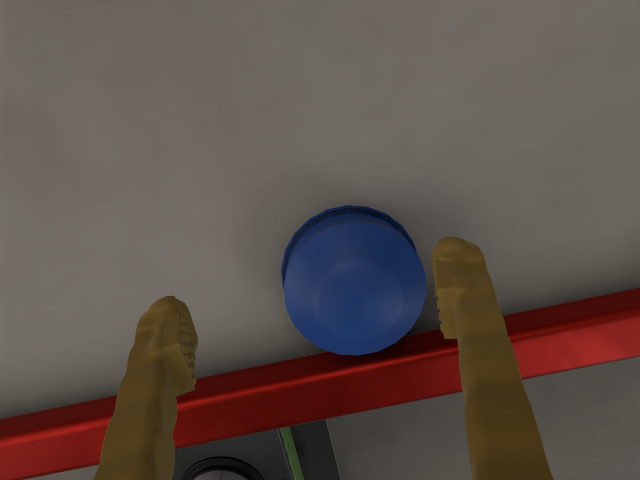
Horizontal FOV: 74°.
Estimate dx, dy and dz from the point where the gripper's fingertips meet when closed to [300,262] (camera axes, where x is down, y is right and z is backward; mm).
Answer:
(-11, -6, -27)

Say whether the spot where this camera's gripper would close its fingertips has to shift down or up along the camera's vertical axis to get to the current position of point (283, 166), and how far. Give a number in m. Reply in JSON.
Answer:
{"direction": "up", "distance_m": 0.059}

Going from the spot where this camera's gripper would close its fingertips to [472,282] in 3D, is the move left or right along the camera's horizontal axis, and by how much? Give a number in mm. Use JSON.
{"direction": "right", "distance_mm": 51}

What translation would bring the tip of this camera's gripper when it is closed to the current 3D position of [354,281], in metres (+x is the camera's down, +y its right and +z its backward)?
(-0.003, 0.019, -0.019)

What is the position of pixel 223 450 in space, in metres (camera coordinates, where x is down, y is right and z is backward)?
(0.452, -0.207, -0.912)

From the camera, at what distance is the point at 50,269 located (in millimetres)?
227

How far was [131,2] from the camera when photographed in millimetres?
194

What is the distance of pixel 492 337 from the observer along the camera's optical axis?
103 mm

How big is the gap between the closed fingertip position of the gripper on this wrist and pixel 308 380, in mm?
72

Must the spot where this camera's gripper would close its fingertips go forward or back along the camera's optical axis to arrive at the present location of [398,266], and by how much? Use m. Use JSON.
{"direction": "forward", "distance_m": 0.023}

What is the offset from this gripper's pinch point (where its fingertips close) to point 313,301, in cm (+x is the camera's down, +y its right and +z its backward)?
(0.6, 0.0, -2.3)

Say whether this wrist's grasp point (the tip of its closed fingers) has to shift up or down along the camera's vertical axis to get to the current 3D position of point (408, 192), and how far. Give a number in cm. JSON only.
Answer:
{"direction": "up", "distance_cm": 4.7}

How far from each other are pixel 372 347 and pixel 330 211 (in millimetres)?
72

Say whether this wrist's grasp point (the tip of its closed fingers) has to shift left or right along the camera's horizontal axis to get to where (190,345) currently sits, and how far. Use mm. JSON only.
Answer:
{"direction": "left", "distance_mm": 44}

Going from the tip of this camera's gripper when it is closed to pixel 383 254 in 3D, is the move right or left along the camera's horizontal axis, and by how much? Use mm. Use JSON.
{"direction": "right", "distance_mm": 32}

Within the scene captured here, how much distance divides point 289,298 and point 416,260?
6.3 cm

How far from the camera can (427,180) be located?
21.9cm

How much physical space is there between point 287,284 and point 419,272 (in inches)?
2.50

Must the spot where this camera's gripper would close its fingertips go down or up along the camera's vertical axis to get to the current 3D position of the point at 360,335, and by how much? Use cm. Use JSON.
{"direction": "down", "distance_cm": 2.3}

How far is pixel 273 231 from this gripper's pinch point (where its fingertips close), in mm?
63
